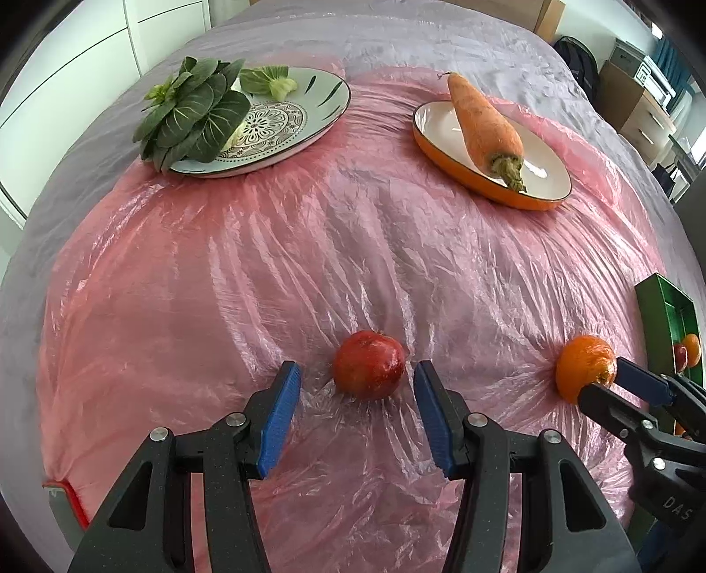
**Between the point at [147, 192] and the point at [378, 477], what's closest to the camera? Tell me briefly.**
The point at [378, 477] is closest.

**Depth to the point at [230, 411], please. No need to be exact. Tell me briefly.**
Depth: 108 millimetres.

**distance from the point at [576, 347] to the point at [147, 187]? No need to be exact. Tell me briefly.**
Somewhere around 330 millimetres.

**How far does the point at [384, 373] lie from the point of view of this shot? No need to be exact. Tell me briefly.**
Somewhere near 114 millimetres.

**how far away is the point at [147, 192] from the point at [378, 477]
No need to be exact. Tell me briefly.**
About 253 millimetres.

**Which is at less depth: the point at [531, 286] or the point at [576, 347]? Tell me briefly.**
Looks like the point at [576, 347].

